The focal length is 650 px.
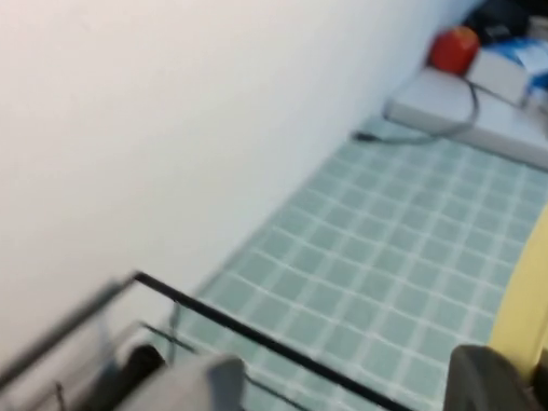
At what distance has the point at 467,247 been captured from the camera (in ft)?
2.698

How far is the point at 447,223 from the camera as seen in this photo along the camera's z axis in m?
0.863

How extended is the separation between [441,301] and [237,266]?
228 millimetres

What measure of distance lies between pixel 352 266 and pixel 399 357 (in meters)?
0.143

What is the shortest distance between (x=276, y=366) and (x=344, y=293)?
0.138 m

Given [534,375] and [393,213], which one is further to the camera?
[393,213]

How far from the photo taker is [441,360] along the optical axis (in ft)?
2.129

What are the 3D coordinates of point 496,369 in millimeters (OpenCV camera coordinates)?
(35, 26, 103)

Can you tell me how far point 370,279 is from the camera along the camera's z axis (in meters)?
0.746

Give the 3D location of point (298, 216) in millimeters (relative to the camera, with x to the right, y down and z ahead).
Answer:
(31, 14, 840)

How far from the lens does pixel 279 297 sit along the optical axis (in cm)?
70.1

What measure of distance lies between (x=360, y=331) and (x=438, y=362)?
0.264ft

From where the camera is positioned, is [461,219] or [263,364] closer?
[263,364]

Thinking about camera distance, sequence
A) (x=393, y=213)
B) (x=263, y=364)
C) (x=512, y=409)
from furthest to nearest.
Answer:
1. (x=393, y=213)
2. (x=263, y=364)
3. (x=512, y=409)

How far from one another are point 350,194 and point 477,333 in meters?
0.279

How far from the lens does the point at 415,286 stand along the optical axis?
2.440 feet

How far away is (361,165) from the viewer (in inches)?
38.30

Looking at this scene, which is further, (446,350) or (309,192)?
(309,192)

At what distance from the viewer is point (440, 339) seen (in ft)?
2.218

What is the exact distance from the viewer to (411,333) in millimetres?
677

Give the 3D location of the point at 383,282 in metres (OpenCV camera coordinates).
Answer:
(0.124, 0.087, 0.745)

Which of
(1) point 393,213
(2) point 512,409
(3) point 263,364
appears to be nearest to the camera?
(2) point 512,409

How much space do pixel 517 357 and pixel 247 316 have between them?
1.888ft
